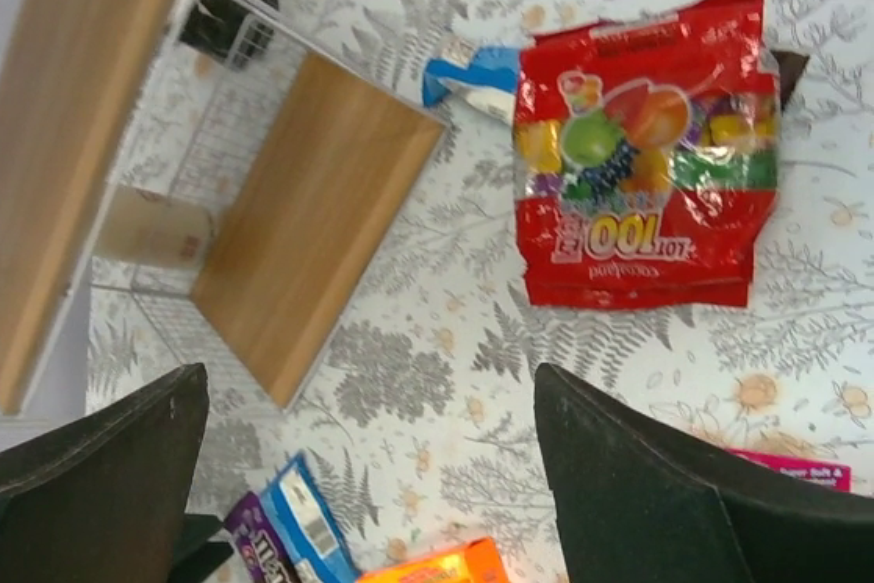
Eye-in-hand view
If the gripper's shell got scuffed by the blue pack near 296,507, which side, right or left in the camera's view, would the scuff least likely be on?
[a] right
[b] left
[a]
Would a small move of the gripper to the camera's left take it farther from the blue pack?
[a] no
[b] yes
[a]
If the image were flipped top to bottom before planning, on which side, left or right, would the fruit-print red bag near 646,127 appear?
[a] left
[b] right
[b]
